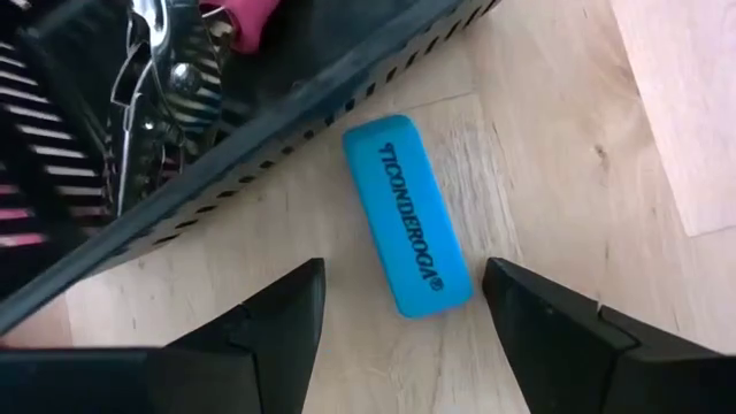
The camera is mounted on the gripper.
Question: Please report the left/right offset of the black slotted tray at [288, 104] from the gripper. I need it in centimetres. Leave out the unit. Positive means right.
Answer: -2.5

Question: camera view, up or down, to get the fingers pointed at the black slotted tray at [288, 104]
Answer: up

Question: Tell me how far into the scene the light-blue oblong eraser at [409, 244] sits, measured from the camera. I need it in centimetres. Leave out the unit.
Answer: 9.9

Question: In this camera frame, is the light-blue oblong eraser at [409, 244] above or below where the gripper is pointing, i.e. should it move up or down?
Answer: up

